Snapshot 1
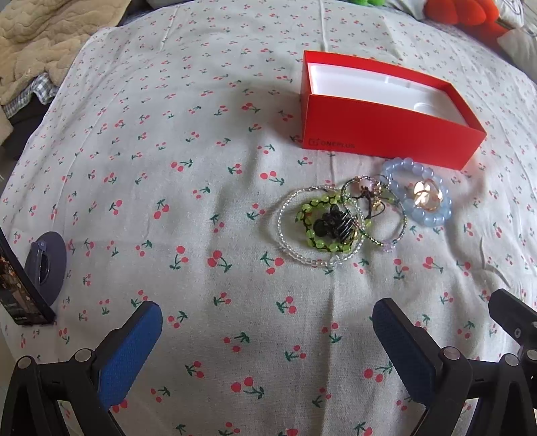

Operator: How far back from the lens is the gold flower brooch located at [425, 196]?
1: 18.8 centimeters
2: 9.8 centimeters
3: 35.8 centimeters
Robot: 1
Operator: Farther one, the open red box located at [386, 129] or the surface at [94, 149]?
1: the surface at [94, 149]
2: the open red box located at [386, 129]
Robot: 1
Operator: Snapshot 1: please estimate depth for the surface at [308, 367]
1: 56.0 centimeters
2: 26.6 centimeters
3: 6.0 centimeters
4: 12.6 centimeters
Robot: 4
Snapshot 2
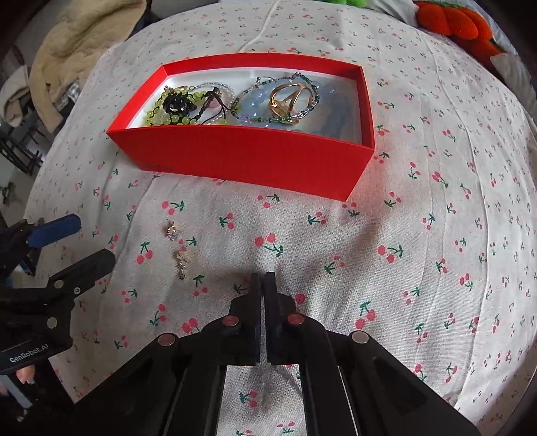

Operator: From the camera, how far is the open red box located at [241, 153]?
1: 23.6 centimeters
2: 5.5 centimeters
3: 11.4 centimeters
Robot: 3
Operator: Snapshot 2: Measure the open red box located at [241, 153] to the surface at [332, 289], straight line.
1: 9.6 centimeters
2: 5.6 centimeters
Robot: 1
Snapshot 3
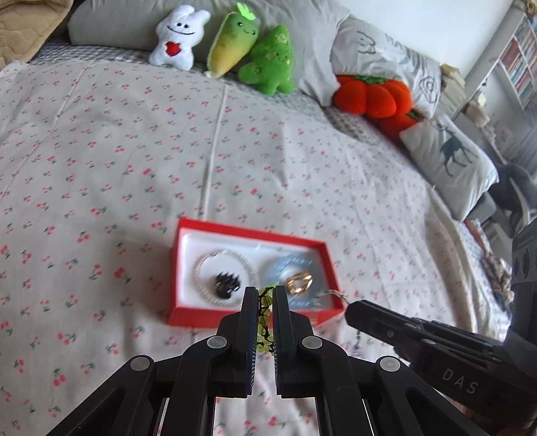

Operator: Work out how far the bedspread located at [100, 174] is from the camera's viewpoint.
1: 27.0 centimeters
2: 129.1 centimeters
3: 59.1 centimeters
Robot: 1
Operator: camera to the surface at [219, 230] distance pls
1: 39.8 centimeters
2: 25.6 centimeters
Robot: 2
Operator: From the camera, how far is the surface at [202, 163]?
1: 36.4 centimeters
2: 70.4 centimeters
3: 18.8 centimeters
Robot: 1
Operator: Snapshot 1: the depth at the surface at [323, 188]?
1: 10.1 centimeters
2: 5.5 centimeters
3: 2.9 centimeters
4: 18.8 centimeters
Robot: 4
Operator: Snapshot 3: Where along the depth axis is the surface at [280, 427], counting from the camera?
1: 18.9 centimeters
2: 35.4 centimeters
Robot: 1
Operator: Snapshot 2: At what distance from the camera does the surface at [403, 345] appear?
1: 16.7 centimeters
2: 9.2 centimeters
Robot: 2
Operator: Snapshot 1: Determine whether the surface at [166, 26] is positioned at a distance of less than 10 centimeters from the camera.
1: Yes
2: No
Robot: 2
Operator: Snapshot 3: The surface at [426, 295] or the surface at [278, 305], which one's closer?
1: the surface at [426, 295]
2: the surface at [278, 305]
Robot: 2
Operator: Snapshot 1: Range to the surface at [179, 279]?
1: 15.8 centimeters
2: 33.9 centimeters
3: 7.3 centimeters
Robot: 1
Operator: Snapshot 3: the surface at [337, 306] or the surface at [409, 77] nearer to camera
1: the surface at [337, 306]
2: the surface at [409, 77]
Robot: 1
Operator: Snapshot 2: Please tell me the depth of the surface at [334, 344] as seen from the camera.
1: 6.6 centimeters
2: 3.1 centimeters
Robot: 1
